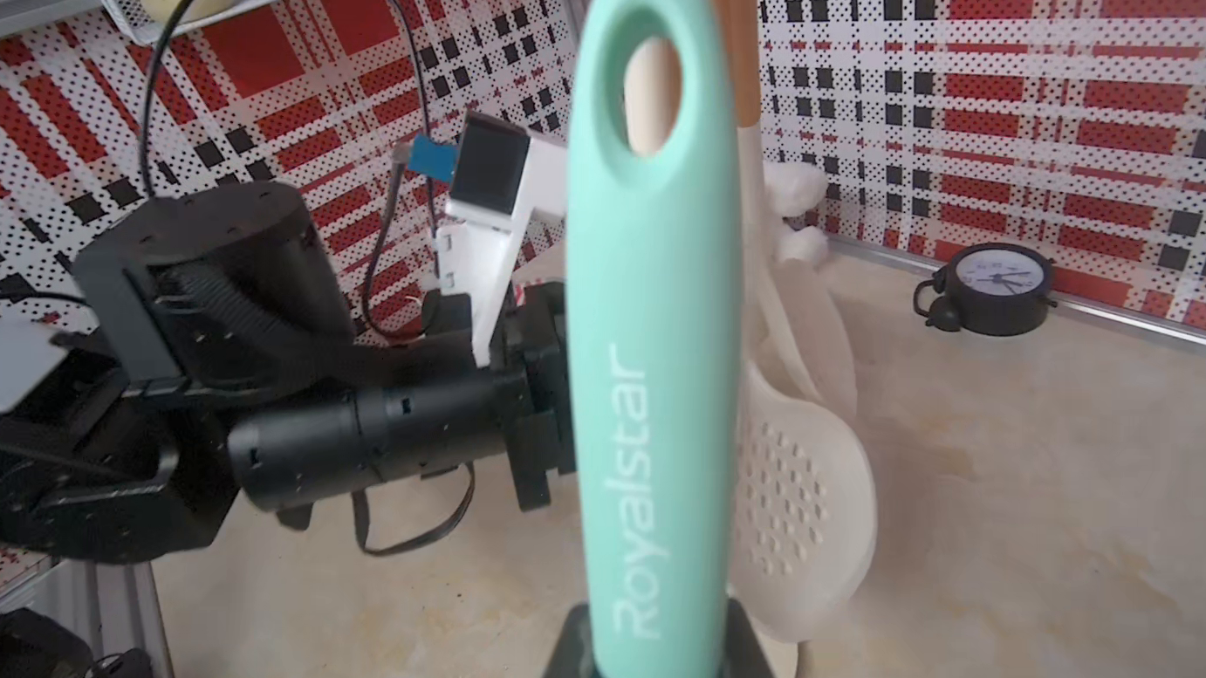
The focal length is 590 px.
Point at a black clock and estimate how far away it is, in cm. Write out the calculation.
Position in the image: (990, 283)
Edges: (983, 243), (983, 333)
Span in the image = 333 − 243 = 90 px
True span ≈ 9.0 cm
Depth = focal length × true span ÷ span in the image = 590 × 9.0 ÷ 90 = 59.0 cm
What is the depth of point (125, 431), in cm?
22.2
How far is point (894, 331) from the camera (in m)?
0.576
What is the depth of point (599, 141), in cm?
6.9
